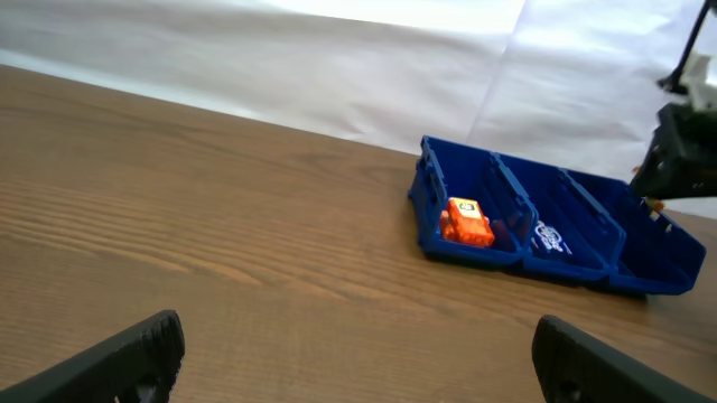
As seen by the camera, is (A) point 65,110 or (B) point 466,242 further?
(A) point 65,110

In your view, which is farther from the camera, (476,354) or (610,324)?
(610,324)

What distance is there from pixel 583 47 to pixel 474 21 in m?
0.175

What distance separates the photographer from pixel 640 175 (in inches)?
14.64

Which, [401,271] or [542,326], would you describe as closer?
[542,326]

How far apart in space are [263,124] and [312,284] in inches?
14.37

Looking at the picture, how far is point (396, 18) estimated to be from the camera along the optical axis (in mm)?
544

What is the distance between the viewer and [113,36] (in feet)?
1.886

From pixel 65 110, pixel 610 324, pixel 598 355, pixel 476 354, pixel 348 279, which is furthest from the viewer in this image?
pixel 65 110

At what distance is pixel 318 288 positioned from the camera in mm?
326

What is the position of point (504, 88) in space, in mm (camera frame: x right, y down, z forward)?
(249, -183, 583)

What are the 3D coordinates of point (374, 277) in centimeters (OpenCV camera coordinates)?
(2.4, 7.3, 35.6)

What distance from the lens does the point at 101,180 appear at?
38.7 centimetres

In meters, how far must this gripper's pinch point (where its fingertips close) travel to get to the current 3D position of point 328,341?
0.199

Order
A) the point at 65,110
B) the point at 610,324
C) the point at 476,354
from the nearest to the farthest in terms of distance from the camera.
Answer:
the point at 476,354
the point at 610,324
the point at 65,110

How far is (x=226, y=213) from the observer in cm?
38.8

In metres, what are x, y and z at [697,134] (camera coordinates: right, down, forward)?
(0.301, -0.059, 0.313)

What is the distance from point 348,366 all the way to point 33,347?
20.7 cm

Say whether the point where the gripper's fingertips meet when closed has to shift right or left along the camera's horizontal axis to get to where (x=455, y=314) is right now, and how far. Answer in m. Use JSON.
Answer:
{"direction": "right", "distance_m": 0.097}

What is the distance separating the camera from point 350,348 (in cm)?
28.0

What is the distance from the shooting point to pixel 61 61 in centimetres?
59.5

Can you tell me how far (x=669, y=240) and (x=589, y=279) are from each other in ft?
0.375

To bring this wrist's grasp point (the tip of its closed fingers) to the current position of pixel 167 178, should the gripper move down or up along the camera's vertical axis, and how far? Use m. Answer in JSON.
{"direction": "up", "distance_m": 0.063}

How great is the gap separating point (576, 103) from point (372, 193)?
0.384m

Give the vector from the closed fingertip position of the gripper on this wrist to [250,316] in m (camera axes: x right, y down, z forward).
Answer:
(-0.079, 0.054, 0.189)

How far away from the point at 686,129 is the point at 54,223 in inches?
22.37

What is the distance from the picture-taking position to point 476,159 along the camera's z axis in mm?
495
